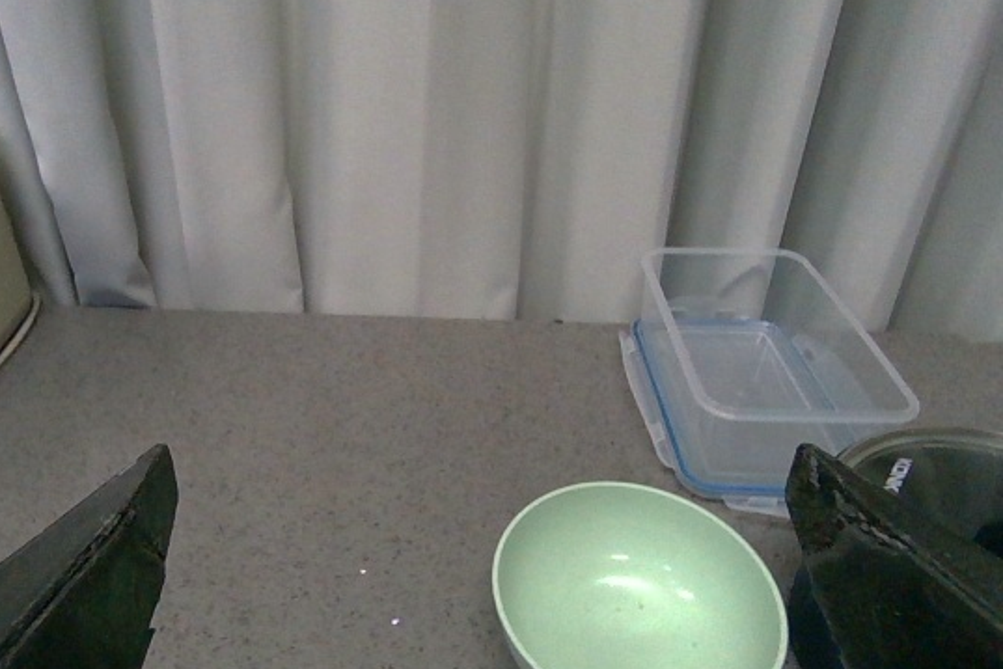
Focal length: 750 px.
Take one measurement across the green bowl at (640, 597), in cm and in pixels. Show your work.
Actual size ≈ 13.6 cm
Edges: (496, 608), (783, 608)
Size in the image = 783 - 496 = 287 px
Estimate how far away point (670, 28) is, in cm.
53.5
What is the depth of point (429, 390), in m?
0.576
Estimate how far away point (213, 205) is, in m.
0.623
